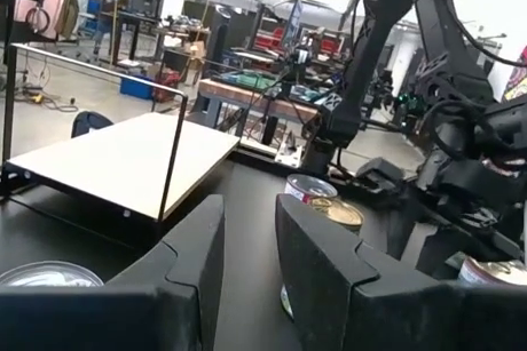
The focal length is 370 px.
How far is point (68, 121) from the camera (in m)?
3.235
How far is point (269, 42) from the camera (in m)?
3.334
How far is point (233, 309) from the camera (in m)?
0.345
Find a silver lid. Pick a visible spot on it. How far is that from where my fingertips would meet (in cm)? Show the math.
Where the fingertips would meet: pixel (254, 213), depth ≈ 11.0 cm
Silver lid: pixel (48, 272), depth ≈ 28.8 cm
Ahead = object depth - fingertip depth = 28.8 - 11.0 = 17.8 cm
Right of the fingertips ≈ -14.4 cm
Down from the fingertips ≈ 7.8 cm
Distance = √(ahead² + right² + down²) = √(17.8² + (-14.4)² + 7.8²) = 24.2 cm
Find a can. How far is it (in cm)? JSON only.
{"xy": [506, 272], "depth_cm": 46.1}
